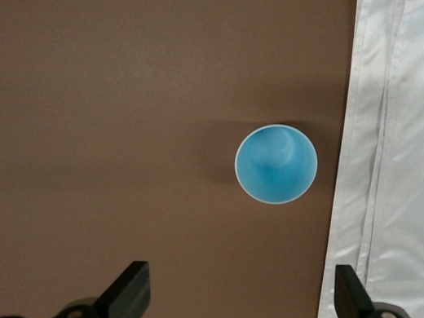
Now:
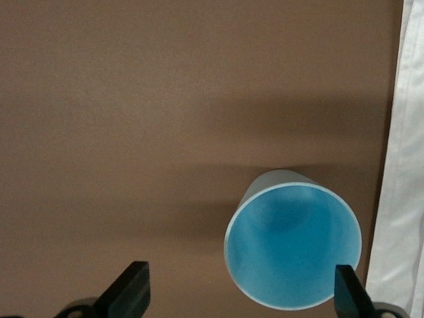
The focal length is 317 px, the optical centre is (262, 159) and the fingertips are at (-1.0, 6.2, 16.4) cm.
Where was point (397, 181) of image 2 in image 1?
[353, 132]
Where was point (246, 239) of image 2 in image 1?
[250, 168]
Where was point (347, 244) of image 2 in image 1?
[312, 167]
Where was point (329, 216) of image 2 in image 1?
[302, 152]
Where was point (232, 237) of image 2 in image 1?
[239, 161]
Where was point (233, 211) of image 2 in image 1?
[238, 145]
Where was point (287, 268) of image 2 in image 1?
[276, 184]
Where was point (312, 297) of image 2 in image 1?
[292, 195]
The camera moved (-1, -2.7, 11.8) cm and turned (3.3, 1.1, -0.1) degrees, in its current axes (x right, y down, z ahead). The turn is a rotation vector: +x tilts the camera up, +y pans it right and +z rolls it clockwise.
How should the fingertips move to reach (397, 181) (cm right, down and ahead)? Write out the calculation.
Same point in image 1: (353, 132)
Lens distortion: small
Corrected for the turn = (353, 132) rotated by (-3.3, -1.1, 0.1) degrees = (346, 151)
Parallax in x = 346 - 397 = -51 px
Pixels from centre = 346 - 262 = 84 px
Depth = (focal length * move right - pixels from centre * move ahead) / parallax = (317 * (-1) - 84 * 11.8) / (-51) = (-317 - 991.2) / (-51) = -1308.2 / (-51) = 25.7 cm
Right of the camera = (x - centre x) * depth / focal length = (397 - 262) * 25.7 / 317 = 10.9 cm
Down from the camera = (y - centre y) * depth / focal length = (181 - 159) * 25.7 / 317 = 1.8 cm
From the fingertips = (right, down, depth) - fingertips = (10.9, 1.8, 25.7) - (-1.0, 6.2, 16.4) = (11.9, -4.4, 9.3) cm
Would closing now pinch that exact spot? no
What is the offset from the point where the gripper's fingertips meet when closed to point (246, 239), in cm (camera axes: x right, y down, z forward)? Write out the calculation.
Same point in image 1: (250, 168)
Lens distortion: small
Corrected for the turn = (250, 168) rotated by (-3.3, -1.1, 0.1) degrees = (244, 186)
Parallax in y = 186 - 239 = -53 px
Pixels from centre = 186 - 159 = 27 px
Depth = (focal length * move down - pixels from centre * move ahead) / parallax = (317 * (-2.7) - 27 * 11.8) / (-53) = (-855.9 - 318.6) / (-53) = -1174.5 / (-53) = 22.2 cm
Right of the camera = (x - centre x) * depth / focal length = (246 - 262) * 22.2 / 317 = -1.1 cm
Down from the camera = (y - centre y) * depth / focal length = (239 - 159) * 22.2 / 317 = 5.6 cm
From the fingertips = (right, down, depth) - fingertips = (-1.1, 5.6, 22.2) - (-1.0, 6.2, 16.4) = (-0.1, -0.6, 5.8) cm
Would closing now pinch that exact spot? no
